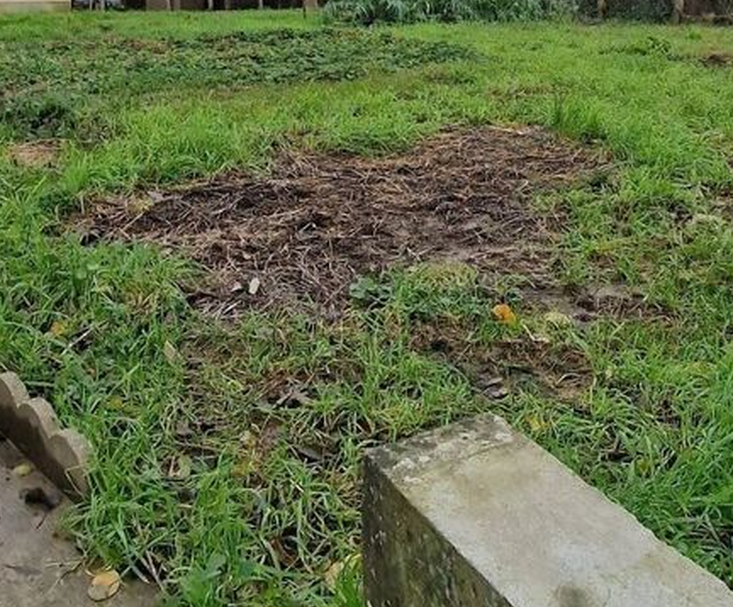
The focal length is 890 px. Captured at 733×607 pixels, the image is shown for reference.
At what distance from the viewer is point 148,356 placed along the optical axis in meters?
2.78

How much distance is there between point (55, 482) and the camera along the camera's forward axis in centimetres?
236

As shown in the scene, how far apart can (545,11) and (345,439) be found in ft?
48.5

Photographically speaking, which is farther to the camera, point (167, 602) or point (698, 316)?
point (698, 316)

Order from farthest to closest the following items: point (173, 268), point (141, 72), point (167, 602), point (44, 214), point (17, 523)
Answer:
point (141, 72), point (44, 214), point (173, 268), point (17, 523), point (167, 602)

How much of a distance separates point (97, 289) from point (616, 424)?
71.0 inches

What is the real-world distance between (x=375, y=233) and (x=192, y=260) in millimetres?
721

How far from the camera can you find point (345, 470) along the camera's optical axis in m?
2.18

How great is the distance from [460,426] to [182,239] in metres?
2.31

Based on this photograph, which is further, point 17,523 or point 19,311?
point 19,311

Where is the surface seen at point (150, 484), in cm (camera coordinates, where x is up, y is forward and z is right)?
(-39, 221, -48)

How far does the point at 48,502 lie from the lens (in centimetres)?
231

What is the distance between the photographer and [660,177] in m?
4.00

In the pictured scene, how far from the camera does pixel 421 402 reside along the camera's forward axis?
2.38m

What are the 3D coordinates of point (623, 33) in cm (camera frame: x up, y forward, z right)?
(380, 1175, 362)

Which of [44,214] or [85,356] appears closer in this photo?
[85,356]

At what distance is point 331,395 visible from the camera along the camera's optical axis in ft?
8.10

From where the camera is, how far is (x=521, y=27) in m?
13.2

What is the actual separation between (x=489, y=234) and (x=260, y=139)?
6.29 feet

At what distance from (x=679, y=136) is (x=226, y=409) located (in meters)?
3.26

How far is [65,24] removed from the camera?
1491cm

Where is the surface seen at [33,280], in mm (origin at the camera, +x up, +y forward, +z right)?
(107, 3259, -1128)

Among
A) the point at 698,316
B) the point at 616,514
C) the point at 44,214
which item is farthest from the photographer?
the point at 44,214
